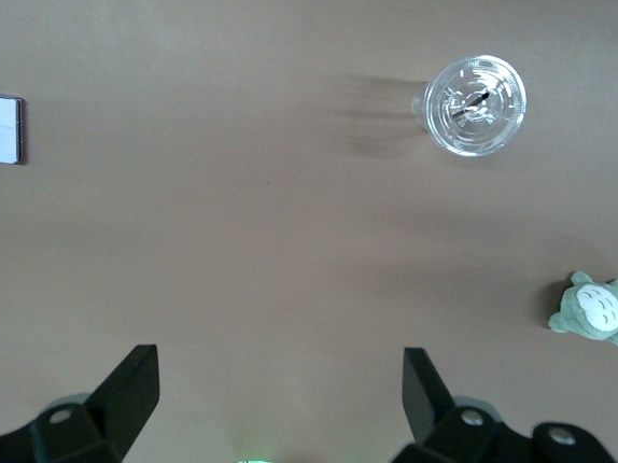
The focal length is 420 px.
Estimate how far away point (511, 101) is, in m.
0.405
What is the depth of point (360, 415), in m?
0.659
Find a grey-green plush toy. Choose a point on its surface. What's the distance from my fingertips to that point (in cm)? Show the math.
Where the fingertips would meet: at (285, 357), depth ≈ 16.4 cm
Grey-green plush toy: at (595, 311), depth ≈ 54.9 cm
Ahead = object depth − fingertip depth = 54.9 − 16.4 = 38.5 cm
Right of the fingertips ≈ 38.7 cm
Down from the fingertips ≈ 8.1 cm
Distance = √(ahead² + right² + down²) = √(38.5² + 38.7² + 8.1²) = 55.2 cm
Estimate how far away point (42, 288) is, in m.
0.606
